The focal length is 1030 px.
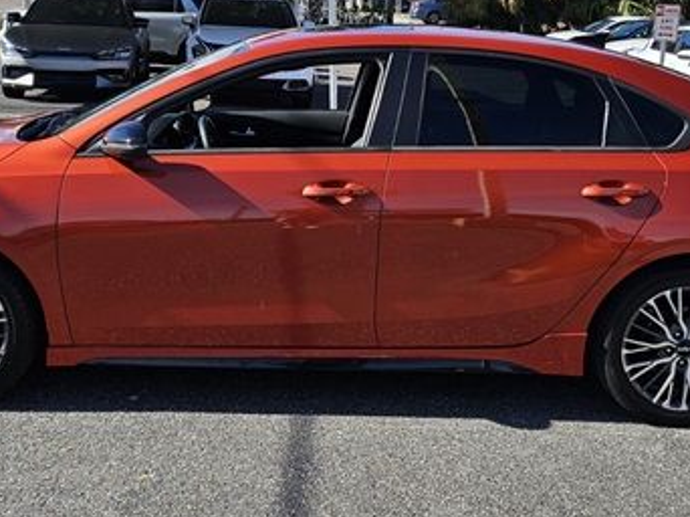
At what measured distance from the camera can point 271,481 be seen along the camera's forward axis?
373 cm

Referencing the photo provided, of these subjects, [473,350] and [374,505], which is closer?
[374,505]

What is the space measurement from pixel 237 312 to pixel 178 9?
691 inches

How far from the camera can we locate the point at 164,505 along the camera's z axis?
139 inches

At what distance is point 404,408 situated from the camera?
4437 mm

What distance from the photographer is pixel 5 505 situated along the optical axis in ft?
11.5

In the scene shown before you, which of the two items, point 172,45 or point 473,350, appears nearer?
point 473,350

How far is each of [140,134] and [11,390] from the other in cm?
124

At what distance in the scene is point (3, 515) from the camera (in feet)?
11.3

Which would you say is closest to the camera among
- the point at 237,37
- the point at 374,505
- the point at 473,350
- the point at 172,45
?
the point at 374,505

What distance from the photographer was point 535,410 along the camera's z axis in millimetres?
4462

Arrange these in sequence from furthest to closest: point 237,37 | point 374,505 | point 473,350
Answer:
point 237,37 → point 473,350 → point 374,505

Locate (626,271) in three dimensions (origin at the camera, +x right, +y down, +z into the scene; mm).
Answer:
(1120, 51, 4123)

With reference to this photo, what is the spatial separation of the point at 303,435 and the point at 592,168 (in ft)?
5.14

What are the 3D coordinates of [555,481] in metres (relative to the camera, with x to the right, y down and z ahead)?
(0.77, 0.81, 3.81)

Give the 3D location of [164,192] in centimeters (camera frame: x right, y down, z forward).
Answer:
(-71, -26, 405)

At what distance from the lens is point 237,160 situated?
162 inches

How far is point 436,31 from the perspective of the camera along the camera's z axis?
14.8 feet

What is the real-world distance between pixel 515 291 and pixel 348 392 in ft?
3.04

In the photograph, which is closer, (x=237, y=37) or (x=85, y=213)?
(x=85, y=213)

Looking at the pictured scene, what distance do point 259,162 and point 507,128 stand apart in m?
1.03

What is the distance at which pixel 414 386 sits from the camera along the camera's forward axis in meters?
4.68

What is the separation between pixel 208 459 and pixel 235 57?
1.64 m
